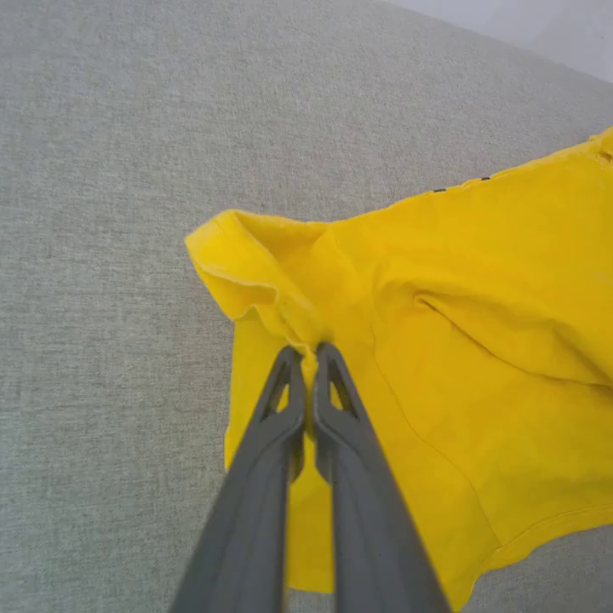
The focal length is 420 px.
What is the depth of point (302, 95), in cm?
25.0
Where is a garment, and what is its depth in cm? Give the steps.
Position in the image: (517, 303)
Opposite edges: (464, 183), (543, 542)
Apparent size = sqrt((543 - 464)^2 + (542 - 183)^2) = 368 px
True size: about 19.4 cm
Distance from the camera = focal length * true size / apparent size = 420 * 19.4 / 368 = 22.1 cm
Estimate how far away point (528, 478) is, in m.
0.19
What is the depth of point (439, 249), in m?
0.22
